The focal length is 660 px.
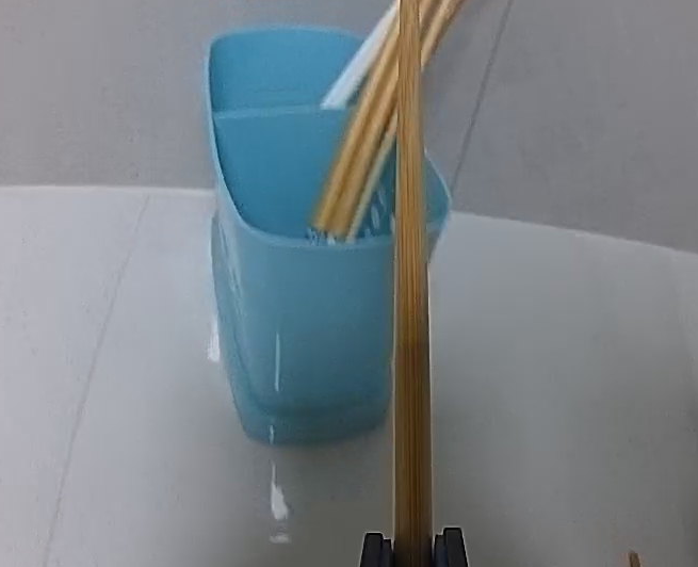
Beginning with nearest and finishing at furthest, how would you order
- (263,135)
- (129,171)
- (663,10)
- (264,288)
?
(264,288) → (263,135) → (663,10) → (129,171)

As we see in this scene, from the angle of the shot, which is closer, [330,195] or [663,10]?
[330,195]

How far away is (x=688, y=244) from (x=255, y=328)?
0.342 m

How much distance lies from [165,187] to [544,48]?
244 millimetres

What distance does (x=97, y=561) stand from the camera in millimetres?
253

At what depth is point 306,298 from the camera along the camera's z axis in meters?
0.230

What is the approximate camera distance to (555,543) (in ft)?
0.926

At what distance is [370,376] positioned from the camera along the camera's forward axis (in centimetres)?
28.6

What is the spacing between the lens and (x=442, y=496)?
11.56 inches

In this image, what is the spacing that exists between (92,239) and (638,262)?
0.360 meters

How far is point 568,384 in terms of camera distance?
0.349 metres

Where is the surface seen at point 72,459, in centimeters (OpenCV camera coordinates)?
(-13.2, 7.8, 28.4)

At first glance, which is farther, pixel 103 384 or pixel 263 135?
pixel 103 384

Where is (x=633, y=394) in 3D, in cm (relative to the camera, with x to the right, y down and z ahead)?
(16.3, 6.1, 34.9)

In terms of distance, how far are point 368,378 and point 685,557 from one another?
0.188m

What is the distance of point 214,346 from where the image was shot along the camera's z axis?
33.7 cm

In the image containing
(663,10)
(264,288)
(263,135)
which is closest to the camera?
(264,288)

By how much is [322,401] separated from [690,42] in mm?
282

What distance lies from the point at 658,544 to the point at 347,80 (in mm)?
275

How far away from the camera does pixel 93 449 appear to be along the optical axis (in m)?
0.290

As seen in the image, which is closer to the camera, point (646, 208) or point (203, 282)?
point (203, 282)

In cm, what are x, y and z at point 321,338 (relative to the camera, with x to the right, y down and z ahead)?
(-1.1, 2.1, 25.0)

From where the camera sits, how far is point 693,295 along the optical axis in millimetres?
414
